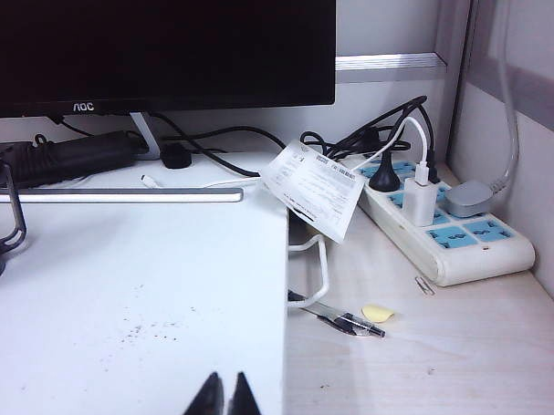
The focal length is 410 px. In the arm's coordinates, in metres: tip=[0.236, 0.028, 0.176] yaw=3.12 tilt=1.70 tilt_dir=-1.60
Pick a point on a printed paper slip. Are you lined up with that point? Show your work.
Printed paper slip: pixel (314, 189)
Going straight down, the gripper lands: below the picture
Gap right in the picture ~ 0.048 m
Gap up in the picture ~ 0.345 m
Picture right, in the arm's axes = (cos(yaw), sin(yaw)) = (cos(3.12), sin(3.12)) = (-1.000, 0.022)
Picture up, in the arm's axes = (-sin(yaw), cos(yaw)) = (-0.022, -1.000)
Move = gap right * picture right + gap up * picture up = 0.048 * (-1.000, 0.022) + 0.345 * (-0.022, -1.000) = (-0.056, -0.344) m
New position = tip + move = (0.236, 0.028) + (-0.056, -0.344) = (0.180, -0.316) m
Distance to move = sqrt((-0.056)**2 + (-0.344)**2) = 0.349 m
Lined up (within 0.02 m)? 0.349 >= 0.02, so no
